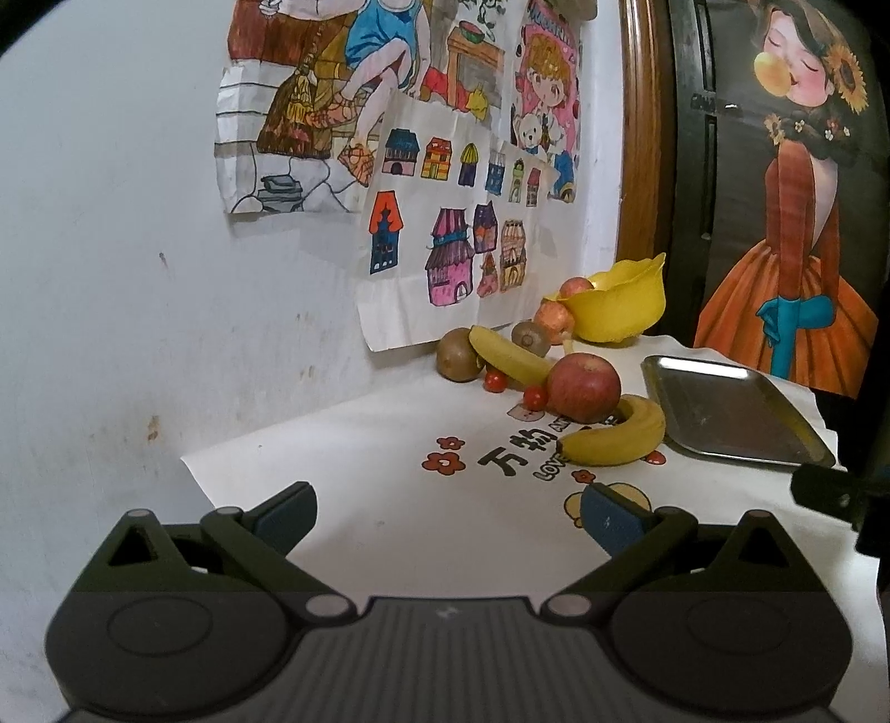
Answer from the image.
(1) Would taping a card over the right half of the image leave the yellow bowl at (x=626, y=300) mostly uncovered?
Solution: no
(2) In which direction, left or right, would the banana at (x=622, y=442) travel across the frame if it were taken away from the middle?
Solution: right
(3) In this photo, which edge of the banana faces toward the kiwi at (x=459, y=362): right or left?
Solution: left
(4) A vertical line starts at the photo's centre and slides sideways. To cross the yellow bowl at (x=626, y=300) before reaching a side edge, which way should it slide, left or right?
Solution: right
